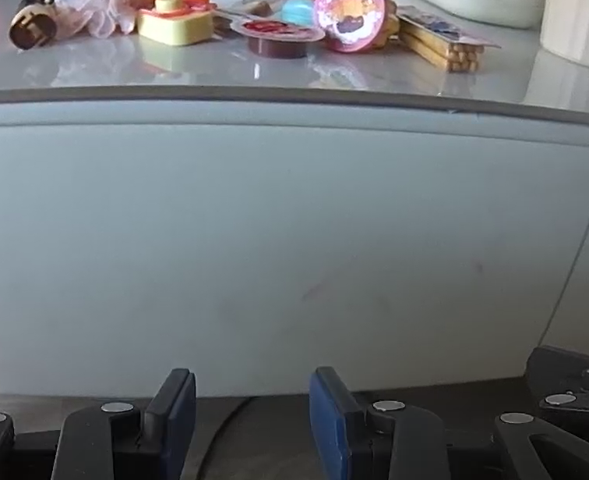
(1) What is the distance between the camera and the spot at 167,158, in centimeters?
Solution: Roughly 33.1 centimeters from the viewpoint.
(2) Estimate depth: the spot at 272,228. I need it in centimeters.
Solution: Depth: 37.0 centimeters.
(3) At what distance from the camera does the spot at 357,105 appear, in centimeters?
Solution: Roughly 33.4 centimeters.
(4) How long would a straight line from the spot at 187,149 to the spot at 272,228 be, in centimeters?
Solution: Estimated: 7.7 centimeters.
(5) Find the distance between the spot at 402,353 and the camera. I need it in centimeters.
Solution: The spot at 402,353 sits about 46.0 centimeters away.
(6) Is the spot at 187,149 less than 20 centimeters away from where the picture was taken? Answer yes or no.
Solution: No
